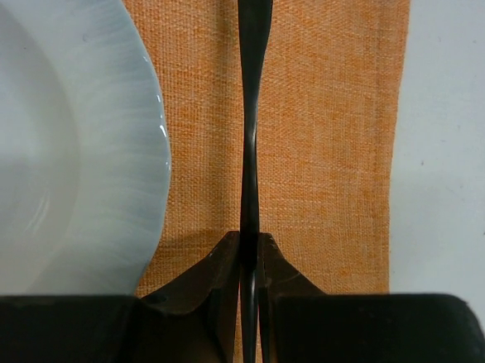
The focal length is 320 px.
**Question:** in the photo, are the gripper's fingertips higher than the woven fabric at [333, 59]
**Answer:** No.

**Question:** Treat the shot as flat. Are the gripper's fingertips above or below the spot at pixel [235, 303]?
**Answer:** Above.

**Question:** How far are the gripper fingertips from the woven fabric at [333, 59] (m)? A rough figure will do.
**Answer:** 0.12 m.

